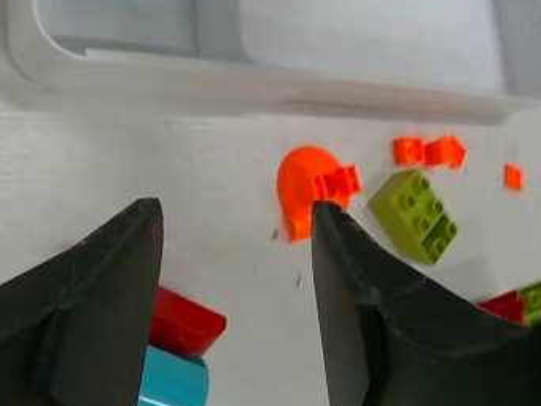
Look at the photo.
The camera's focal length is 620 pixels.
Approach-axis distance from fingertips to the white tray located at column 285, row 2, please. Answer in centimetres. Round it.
Approximately 20 centimetres
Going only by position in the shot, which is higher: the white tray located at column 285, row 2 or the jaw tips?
The white tray located at column 285, row 2
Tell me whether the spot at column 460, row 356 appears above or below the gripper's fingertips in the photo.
Below
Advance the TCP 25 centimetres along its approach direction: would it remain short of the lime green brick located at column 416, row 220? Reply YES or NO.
NO
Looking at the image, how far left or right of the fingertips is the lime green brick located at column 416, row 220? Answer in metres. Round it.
Right by 0.09 metres
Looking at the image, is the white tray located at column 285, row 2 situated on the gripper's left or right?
Right
